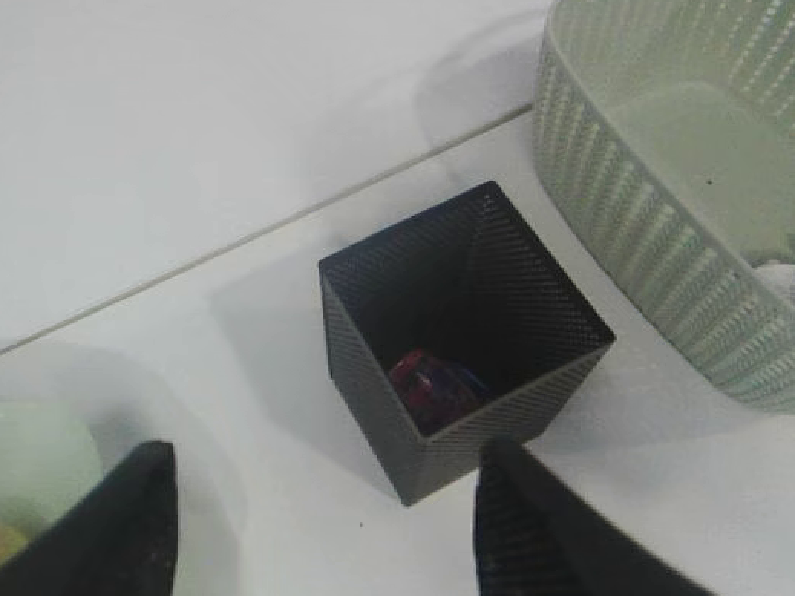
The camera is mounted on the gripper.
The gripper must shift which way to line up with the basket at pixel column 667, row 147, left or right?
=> right
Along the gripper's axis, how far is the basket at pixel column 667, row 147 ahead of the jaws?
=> 29.8cm
